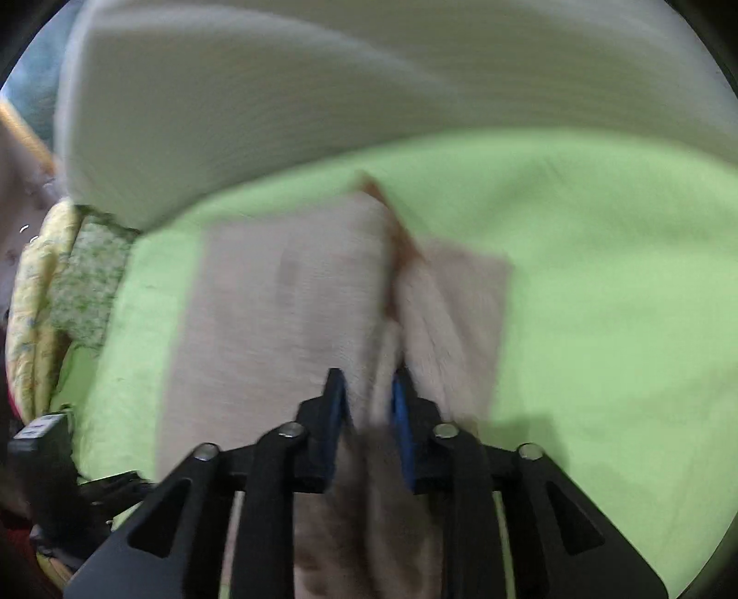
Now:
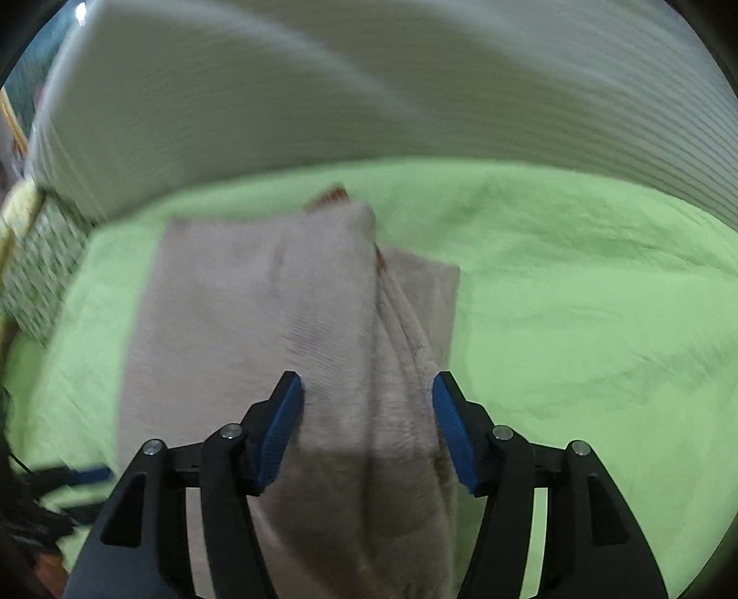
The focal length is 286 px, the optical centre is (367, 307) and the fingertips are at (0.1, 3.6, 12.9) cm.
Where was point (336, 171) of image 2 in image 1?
[367, 158]
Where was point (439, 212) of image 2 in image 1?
[488, 196]
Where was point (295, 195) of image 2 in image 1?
[326, 187]
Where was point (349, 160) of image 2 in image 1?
[380, 145]
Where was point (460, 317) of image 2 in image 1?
[512, 319]
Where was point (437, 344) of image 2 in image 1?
[482, 351]
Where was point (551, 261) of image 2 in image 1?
[614, 251]
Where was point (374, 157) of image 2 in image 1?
[407, 138]
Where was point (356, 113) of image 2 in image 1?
[378, 94]
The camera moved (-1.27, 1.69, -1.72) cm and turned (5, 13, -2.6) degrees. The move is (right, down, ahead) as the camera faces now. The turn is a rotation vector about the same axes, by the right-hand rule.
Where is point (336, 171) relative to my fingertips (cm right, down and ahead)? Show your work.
Same point in image 1: (367, 158)
Lens distortion: too large to triangulate
Depth by eye ≈ 20.8 cm
Right of the camera ≈ -2.4 cm
Down from the camera ≈ -10.9 cm
Offset = (right, down, depth) - fingertips = (-2.4, -10.9, 20.8) - (0.1, 3.6, 12.9) = (-2.5, -14.5, 7.9) cm
Between the fingers? no
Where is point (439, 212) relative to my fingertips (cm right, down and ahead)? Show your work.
Same point in image 1: (488, 196)
Lens distortion: too large to triangulate
Depth by eye ≈ 19.2 cm
Right of the camera ≈ 5.2 cm
Down from the camera ≈ -6.9 cm
Offset = (right, down, depth) - fingertips = (5.2, -6.9, 19.2) - (0.1, 3.6, 12.9) = (5.1, -10.5, 6.3) cm
Between the fingers? no
